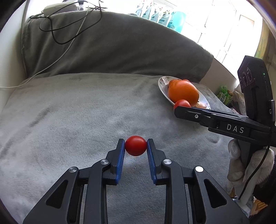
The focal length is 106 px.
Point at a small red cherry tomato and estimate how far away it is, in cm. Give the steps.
Pixel: (136, 145)
Endpoints: (136, 135), (136, 156)
Apparent size = 156 − 135 = 21 px
Actual size ≈ 2.4 cm
Depth = focal length × actual size / apparent size = 106 × 2.4 / 21 = 12.1 cm
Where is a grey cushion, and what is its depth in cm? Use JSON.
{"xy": [77, 112], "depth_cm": 17.2}
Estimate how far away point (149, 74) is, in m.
0.376
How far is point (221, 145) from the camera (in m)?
0.202
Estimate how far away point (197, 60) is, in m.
0.385
